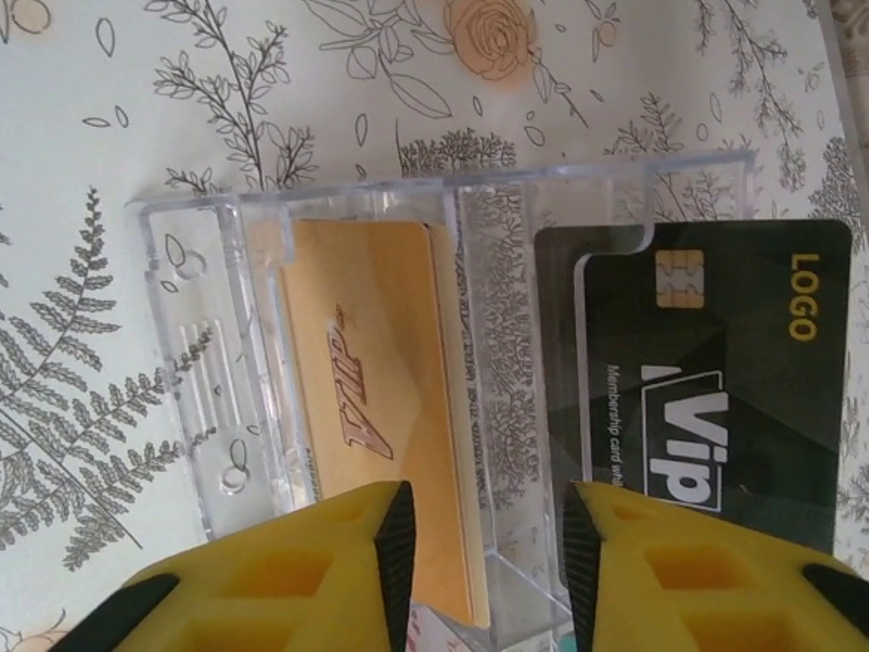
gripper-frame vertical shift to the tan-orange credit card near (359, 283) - Up by 0.024 m.
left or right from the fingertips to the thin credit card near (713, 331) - Right.
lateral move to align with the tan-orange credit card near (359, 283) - Left by 0.025 m.
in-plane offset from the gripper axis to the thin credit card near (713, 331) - Right by 0.041 m, up by 0.020 m.
